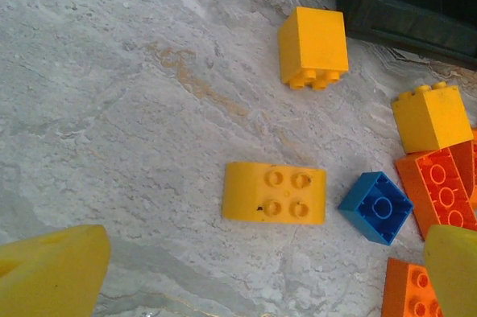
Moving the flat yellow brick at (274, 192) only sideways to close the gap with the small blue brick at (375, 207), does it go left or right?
right

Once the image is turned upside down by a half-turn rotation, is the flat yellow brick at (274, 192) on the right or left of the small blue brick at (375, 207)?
right

